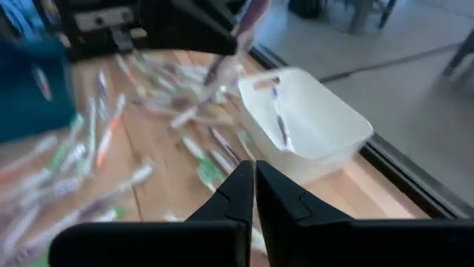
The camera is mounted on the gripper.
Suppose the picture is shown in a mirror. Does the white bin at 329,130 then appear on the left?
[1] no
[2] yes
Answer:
2
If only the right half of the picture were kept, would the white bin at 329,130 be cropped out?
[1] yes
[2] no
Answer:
2
